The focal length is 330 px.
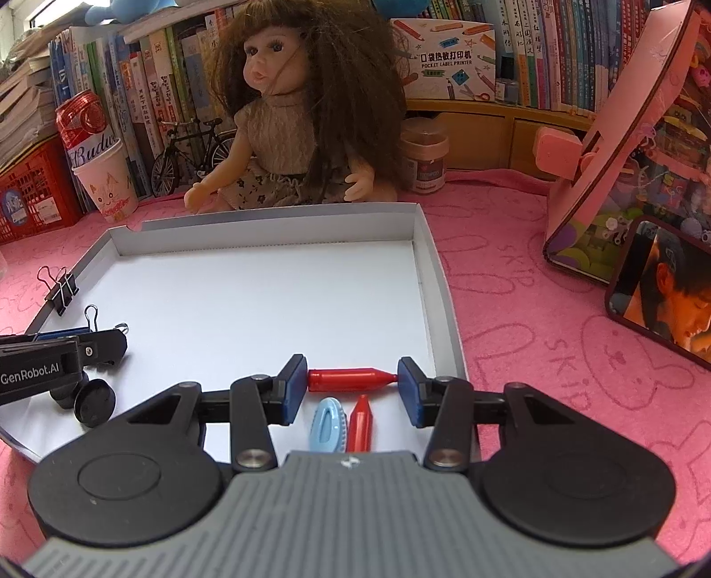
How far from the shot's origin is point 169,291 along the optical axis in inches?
9.37

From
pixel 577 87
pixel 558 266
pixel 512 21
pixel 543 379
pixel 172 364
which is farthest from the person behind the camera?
pixel 577 87

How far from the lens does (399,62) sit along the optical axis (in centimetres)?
29.7

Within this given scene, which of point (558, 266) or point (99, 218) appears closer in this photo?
point (558, 266)

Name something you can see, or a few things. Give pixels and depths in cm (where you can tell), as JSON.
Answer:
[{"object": "red crayon-shaped clip", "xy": [350, 379], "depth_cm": 16.2}, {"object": "pink toy house", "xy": [630, 147]}, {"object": "blue hair clip", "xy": [326, 424], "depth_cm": 14.6}, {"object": "phone", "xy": [662, 289]}]

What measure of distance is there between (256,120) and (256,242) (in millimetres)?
123

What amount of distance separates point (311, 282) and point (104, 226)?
0.34 m

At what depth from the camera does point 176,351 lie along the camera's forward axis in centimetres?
19.3

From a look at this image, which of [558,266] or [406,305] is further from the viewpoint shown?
[558,266]

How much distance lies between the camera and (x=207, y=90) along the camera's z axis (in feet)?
1.15

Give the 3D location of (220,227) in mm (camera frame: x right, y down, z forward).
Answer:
(-111, -47, 264)

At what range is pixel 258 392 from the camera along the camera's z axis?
0.09 meters

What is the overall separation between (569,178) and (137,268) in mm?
389

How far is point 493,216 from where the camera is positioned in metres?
0.30

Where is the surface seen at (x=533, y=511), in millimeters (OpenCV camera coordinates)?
(29, 37, 38)

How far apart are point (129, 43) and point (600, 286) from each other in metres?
0.59

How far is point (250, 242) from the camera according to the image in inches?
10.69

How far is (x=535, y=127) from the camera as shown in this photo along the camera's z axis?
31.6 cm
